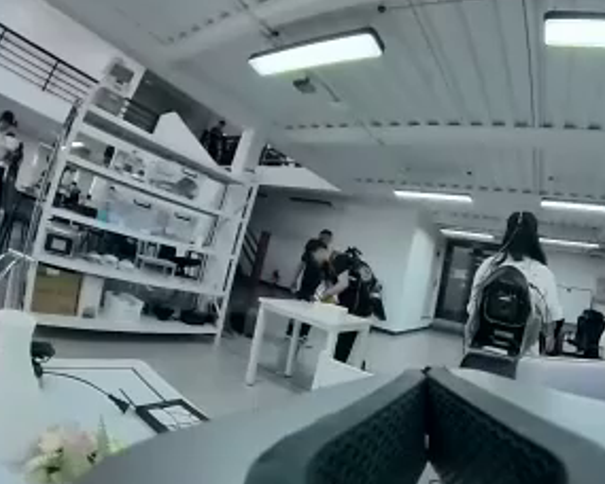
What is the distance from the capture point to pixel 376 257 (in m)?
4.981

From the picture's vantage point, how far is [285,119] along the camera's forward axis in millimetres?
4227

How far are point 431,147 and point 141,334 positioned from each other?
3.800 metres

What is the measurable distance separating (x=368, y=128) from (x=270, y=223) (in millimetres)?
2883

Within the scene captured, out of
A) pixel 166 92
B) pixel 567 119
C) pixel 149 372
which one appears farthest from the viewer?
pixel 166 92

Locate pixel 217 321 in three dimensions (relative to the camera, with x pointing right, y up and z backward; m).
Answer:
(-0.964, -0.883, -3.742)

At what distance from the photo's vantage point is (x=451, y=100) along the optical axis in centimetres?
255.9

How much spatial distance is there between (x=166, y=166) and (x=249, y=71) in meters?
1.284

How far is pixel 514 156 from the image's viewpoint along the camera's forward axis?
3048 millimetres

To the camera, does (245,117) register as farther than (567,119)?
Yes

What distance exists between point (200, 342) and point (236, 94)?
112.59 inches

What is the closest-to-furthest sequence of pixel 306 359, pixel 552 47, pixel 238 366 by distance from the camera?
pixel 552 47 → pixel 238 366 → pixel 306 359

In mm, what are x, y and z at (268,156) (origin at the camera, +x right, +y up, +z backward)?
(-644, 1512, -5790)

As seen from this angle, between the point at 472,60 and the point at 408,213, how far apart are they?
3070mm

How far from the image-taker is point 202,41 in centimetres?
265.8

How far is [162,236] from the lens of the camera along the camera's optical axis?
127.35 inches

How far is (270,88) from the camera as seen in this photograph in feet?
11.295

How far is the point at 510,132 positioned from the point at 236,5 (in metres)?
2.752

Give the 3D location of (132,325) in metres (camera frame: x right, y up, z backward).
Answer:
(-1.564, -0.759, -2.978)

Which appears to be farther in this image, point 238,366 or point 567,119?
point 238,366

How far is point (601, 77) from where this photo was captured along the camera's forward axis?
1.427 metres

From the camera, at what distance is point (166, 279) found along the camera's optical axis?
3.460m
